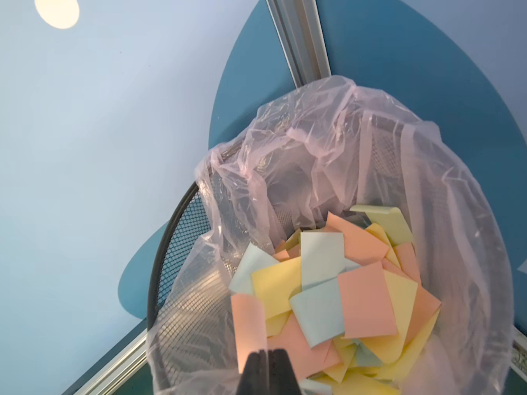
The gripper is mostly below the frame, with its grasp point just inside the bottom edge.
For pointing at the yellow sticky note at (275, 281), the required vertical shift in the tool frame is down.
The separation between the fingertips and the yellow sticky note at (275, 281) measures 19.9 cm.
